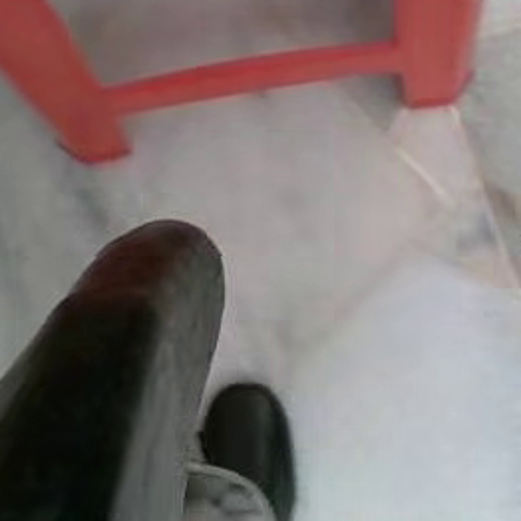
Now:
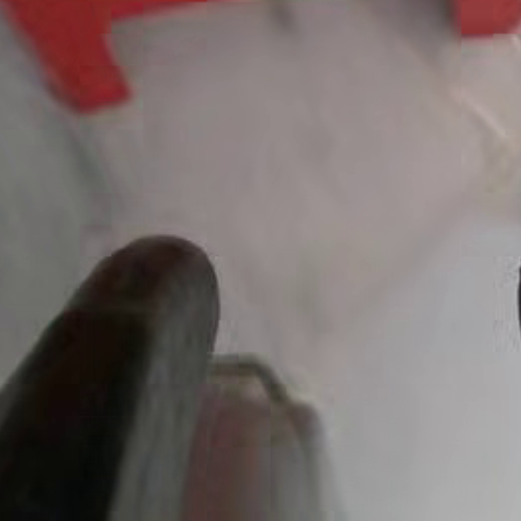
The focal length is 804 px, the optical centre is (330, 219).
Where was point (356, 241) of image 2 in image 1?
[320, 279]
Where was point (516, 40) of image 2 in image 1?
[454, 111]
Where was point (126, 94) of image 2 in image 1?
[126, 150]
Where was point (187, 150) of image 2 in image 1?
[179, 199]
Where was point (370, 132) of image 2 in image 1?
[332, 187]
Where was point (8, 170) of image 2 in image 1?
[26, 213]
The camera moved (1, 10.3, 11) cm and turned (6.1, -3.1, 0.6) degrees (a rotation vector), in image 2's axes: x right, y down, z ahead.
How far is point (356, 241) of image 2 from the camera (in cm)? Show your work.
In image 1: (320, 279)
Lens distortion: small
Corrected for the turn = (320, 279) rotated by (-6.1, 3.1, -0.6) degrees = (365, 366)
Shift in y = 366 − 241 = 125 px
Pixels from centre = 366 − 219 = 147 px
Depth = (focal length × move down − pixels from centre × move ahead) ÷ shift = (804 × 10.3 − 147 × 11) ÷ 125 = (8281.2 − 1617) ÷ 125 = 6664.2 ÷ 125 = 53.3 cm
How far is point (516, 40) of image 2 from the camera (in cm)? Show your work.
In image 1: (454, 111)
Lens distortion: small
Corrected for the turn = (454, 111) rotated by (-6.1, 3.1, -0.6) degrees = (497, 195)
Shift in y = 195 − 40 = 155 px
Pixels from centre = 195 − 219 = -24 px
Depth = (focal length × move down − pixels from centre × move ahead) ÷ shift = (804 × 10.3 − (-24) × 11) ÷ 155 = (8281.2 − (-264)) ÷ 155 = 8545.2 ÷ 155 = 55.1 cm
